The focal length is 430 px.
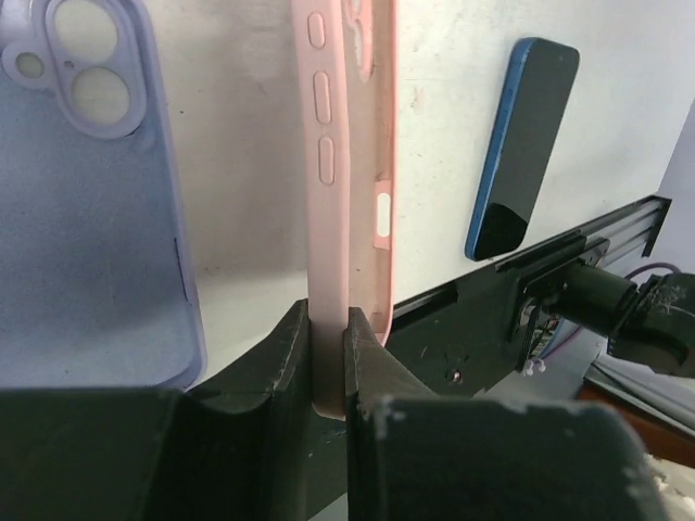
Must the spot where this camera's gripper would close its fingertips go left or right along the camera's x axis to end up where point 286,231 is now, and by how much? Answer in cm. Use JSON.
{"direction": "left", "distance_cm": 2.2}

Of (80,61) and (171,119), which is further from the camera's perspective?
(171,119)

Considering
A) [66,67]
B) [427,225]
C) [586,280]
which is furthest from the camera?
[586,280]

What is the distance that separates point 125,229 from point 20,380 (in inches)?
2.45

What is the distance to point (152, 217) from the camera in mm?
150

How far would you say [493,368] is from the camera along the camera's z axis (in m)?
0.42

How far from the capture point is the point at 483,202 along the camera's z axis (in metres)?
0.28

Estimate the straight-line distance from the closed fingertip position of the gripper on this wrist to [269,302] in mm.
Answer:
64

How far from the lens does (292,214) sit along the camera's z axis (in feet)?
0.64

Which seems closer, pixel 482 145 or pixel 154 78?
pixel 154 78

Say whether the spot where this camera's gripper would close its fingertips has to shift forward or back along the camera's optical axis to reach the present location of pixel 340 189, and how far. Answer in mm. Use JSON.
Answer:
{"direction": "back", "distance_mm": 42}

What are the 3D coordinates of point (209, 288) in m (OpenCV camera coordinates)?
(-0.058, 0.010, 0.180)

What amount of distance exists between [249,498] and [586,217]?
1.530 ft

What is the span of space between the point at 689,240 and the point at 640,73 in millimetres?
355

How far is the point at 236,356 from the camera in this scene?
0.20 meters

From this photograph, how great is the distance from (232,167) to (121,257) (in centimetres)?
5.3

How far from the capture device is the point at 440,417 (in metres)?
0.03

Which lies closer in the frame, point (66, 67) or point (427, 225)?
point (66, 67)

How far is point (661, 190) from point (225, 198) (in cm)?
68.7

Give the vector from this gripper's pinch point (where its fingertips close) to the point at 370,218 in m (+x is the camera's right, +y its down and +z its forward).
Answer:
(0.015, -0.036, 0.022)

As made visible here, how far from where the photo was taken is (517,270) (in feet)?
1.24

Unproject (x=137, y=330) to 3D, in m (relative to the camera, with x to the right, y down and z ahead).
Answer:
(-0.080, 0.025, 0.163)

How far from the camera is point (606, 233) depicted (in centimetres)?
49.8

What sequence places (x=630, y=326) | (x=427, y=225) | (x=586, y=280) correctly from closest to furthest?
(x=427, y=225)
(x=630, y=326)
(x=586, y=280)

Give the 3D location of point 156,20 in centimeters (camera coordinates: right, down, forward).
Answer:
(-5.8, -7.6, 13.1)

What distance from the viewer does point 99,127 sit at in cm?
13.0
